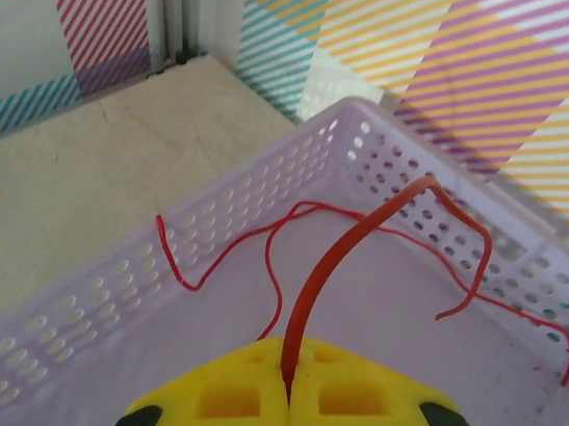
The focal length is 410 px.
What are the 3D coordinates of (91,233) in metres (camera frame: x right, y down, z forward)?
(-0.138, 0.014, 0.290)

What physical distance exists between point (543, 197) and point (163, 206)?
0.27 metres

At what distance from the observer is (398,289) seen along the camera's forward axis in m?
0.31

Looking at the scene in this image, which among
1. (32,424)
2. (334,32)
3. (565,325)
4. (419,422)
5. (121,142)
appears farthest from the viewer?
(121,142)

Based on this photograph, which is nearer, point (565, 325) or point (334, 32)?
point (565, 325)

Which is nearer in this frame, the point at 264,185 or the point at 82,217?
the point at 264,185

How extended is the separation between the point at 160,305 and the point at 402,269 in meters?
0.18

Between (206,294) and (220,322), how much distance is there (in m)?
0.02

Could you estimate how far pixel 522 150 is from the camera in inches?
10.54

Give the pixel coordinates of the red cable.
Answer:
(359,231)

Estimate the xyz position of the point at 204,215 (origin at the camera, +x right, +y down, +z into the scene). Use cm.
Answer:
(-4.6, 0.1, 23.6)

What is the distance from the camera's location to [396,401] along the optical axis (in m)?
0.06

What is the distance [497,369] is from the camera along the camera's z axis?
0.929ft

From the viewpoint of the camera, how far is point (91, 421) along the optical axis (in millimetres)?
225

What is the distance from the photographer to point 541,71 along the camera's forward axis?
9.27 inches

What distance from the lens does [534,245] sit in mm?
260

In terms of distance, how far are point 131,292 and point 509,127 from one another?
258mm

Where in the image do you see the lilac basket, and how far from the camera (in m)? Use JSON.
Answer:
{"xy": [95, 300], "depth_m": 0.209}

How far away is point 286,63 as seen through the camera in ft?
1.23
